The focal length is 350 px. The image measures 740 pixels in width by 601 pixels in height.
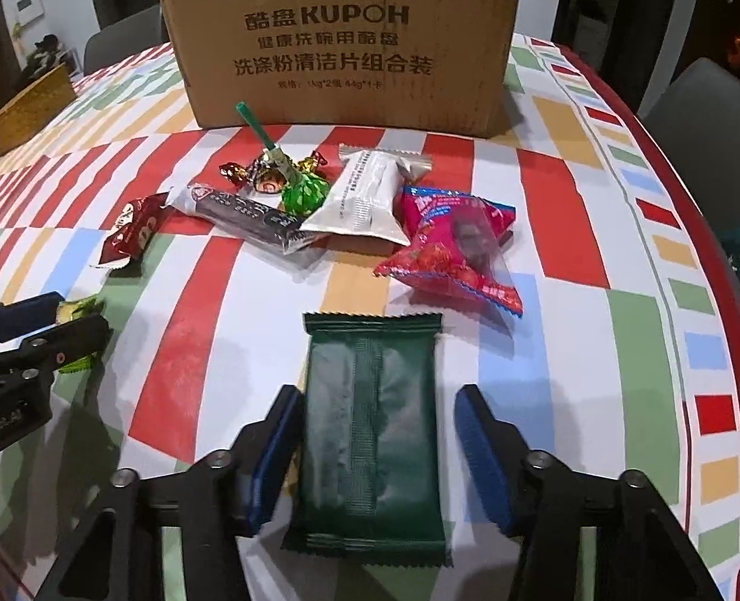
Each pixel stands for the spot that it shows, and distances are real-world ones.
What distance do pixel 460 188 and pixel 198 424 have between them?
179 millimetres

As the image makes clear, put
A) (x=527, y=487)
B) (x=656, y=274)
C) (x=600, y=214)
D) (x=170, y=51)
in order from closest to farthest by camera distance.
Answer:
(x=527, y=487), (x=656, y=274), (x=600, y=214), (x=170, y=51)

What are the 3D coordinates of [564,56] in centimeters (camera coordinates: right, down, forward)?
(29.9, -38.0, 37.9)

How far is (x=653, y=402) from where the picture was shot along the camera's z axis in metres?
0.116

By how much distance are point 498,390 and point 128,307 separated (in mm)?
180

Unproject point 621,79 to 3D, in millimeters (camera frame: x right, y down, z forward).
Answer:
(2090, -1854, 1895)

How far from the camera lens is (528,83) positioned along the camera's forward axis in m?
0.291

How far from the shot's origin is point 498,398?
0.124 m

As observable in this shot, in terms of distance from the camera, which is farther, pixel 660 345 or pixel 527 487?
pixel 660 345

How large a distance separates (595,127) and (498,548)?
1.090 feet

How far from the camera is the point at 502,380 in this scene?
12.8cm

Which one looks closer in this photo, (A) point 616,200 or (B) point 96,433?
(B) point 96,433

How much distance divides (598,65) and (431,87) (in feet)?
11.630

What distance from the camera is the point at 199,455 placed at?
11.4 cm

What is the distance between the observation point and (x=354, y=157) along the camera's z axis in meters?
0.165

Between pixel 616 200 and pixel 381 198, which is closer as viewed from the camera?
pixel 381 198

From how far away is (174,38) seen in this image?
0.164m

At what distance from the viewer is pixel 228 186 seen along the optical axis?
0.196m

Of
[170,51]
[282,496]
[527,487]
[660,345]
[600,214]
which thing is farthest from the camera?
[170,51]

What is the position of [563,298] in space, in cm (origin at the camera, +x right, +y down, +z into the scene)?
(9.1, -0.1, 14.7)

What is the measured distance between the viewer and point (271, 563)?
9.3 centimetres

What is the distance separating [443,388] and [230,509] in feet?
0.289

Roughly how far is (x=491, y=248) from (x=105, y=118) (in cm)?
47.5
